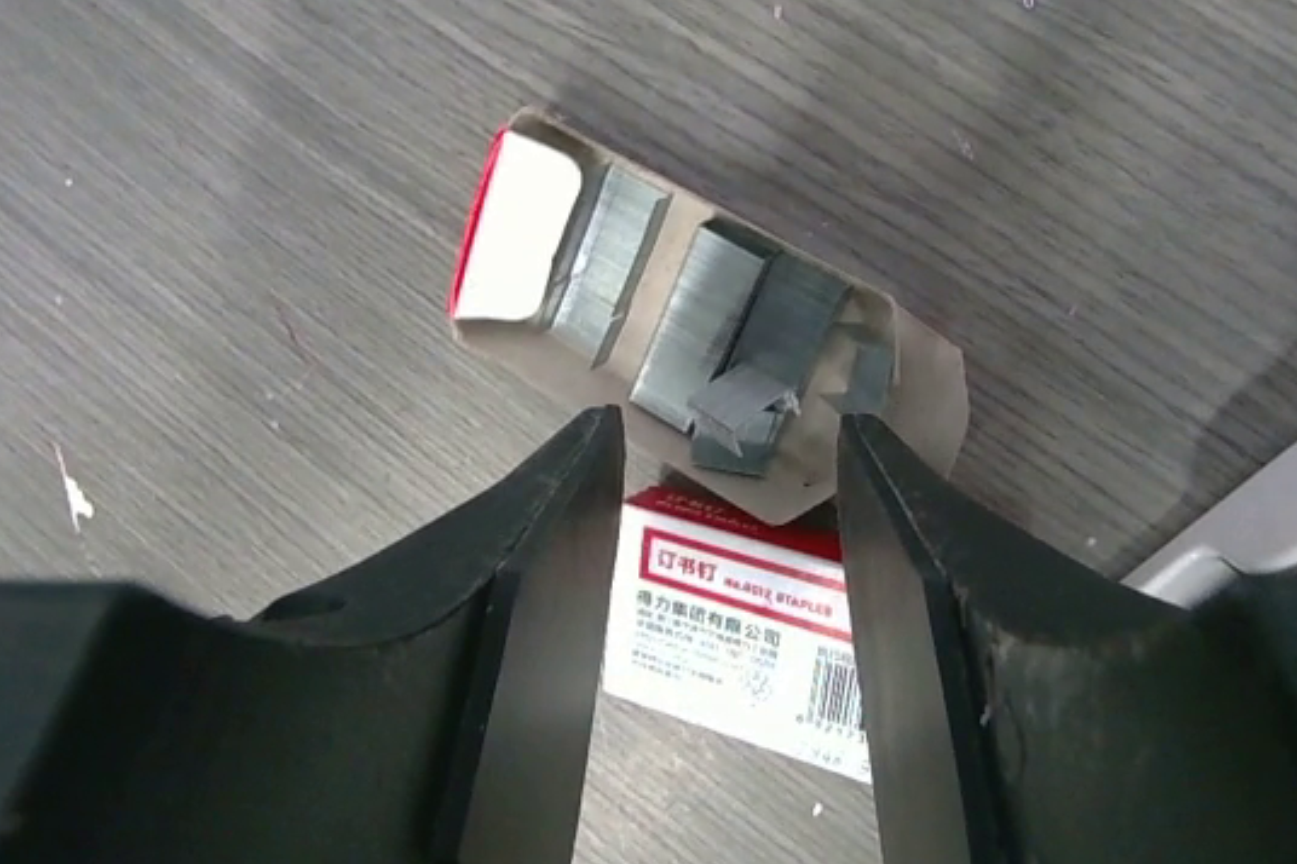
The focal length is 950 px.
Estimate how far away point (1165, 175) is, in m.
0.134
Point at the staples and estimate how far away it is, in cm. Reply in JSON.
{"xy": [707, 335], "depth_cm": 15.8}
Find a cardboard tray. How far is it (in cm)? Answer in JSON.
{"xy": [913, 386], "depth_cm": 15.2}
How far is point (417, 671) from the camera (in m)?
0.055
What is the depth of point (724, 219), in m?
0.156
